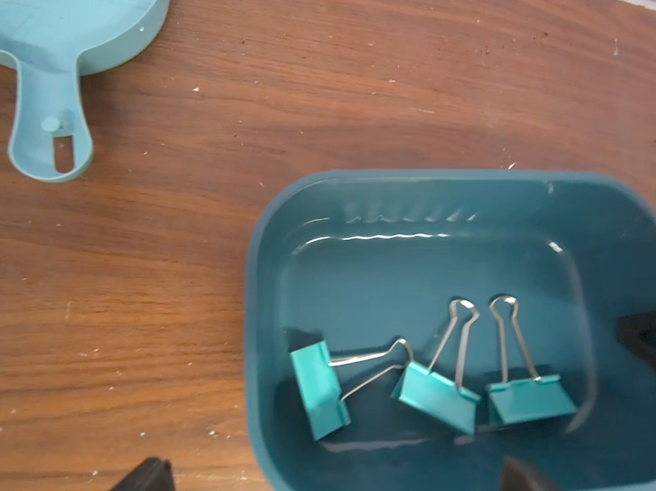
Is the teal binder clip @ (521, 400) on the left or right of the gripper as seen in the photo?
right
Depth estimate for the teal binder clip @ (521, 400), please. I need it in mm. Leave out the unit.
250
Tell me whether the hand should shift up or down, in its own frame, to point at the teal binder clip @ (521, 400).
down
